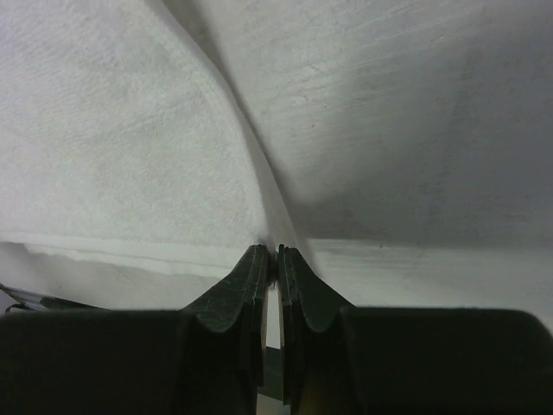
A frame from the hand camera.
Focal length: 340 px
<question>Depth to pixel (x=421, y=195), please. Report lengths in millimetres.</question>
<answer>113 millimetres</answer>
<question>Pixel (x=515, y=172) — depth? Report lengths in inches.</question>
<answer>3.7 inches</answer>
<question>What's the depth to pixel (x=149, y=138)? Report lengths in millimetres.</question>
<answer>147 millimetres</answer>
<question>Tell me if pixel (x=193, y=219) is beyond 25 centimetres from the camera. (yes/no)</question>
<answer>no</answer>
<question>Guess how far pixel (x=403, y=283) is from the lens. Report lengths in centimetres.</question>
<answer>14.8 centimetres</answer>
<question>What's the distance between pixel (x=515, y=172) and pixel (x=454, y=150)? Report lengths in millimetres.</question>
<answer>17 millimetres</answer>
